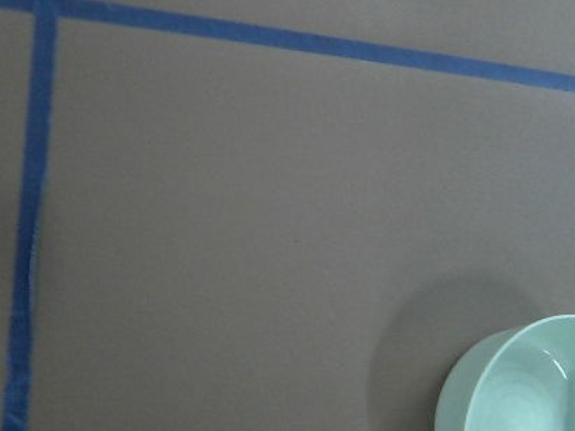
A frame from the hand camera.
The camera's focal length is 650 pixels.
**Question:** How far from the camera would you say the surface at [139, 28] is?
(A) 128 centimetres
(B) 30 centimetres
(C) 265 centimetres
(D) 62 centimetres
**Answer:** B

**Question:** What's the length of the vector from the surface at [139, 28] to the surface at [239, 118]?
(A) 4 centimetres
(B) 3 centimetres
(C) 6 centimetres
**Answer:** C

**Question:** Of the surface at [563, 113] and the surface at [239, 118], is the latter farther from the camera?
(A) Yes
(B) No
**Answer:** B

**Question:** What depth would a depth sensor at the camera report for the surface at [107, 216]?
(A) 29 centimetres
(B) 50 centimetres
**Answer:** A

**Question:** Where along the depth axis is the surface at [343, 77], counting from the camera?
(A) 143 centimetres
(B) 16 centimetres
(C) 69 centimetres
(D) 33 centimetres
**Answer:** D

